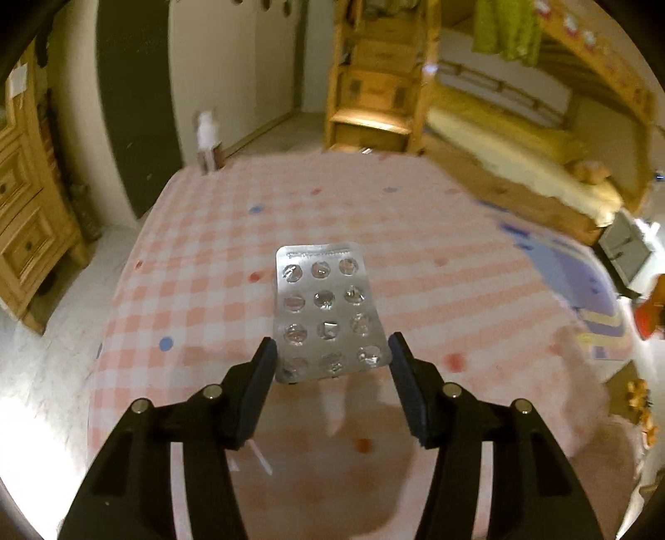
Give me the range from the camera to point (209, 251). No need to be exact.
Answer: Point (209, 251) sits about 21 cm away.
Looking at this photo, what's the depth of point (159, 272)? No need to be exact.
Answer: Its depth is about 19 cm.
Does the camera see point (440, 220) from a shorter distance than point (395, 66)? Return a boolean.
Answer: True
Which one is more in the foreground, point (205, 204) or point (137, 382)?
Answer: Going with point (137, 382).
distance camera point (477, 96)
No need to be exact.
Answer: Point (477, 96) sits about 169 cm away.
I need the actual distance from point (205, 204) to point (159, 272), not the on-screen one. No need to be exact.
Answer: It's about 11 cm.
